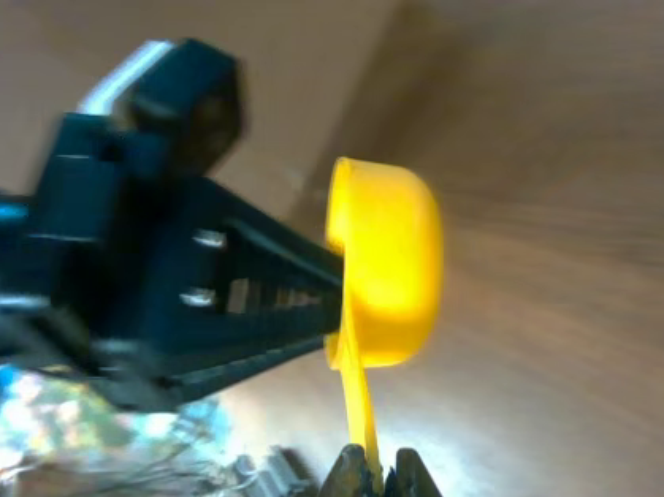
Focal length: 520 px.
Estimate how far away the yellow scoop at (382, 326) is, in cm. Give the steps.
Physical size ~ 3.0 cm
Opposite edges: (341, 326), (431, 326)
Size in pixels = 431 - 341 = 90 px
Distance = focal length * physical size / size in pixels = 520 * 3.0 / 90 = 17.3 cm
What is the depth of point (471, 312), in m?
0.475
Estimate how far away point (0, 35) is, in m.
0.676
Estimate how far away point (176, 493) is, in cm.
248.7
